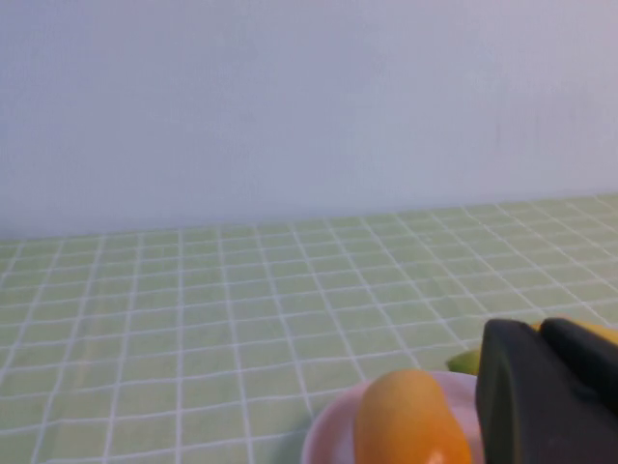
- Tell me if the pink plate at (323, 440) is nearer to the camera than 80 centimetres. Return JSON.
- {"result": true}
- Which of these two is further from the camera: the point at (372, 165), the point at (90, 286)? Return JSON.
- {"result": "point at (372, 165)"}
- From where this photo was taken, how far away is the point at (70, 68) in cm? Return JSON.
- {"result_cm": 64.6}
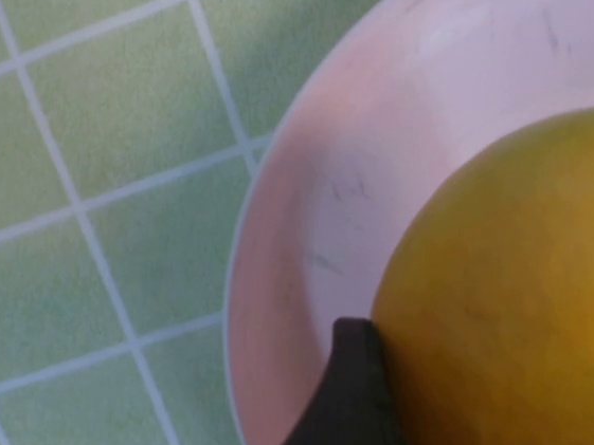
- Tell me if the pink plate at (322, 218) is nearer to the camera than 8.9 centimetres. Return JSON.
- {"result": false}
- Which of these two is further from the camera: the point at (20, 425), the point at (581, 11)? Return JSON.
- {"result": "point at (20, 425)"}
- From where this photo was taken, how far away is the point at (328, 130) in cm? Return JSON.
- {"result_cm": 15.4}
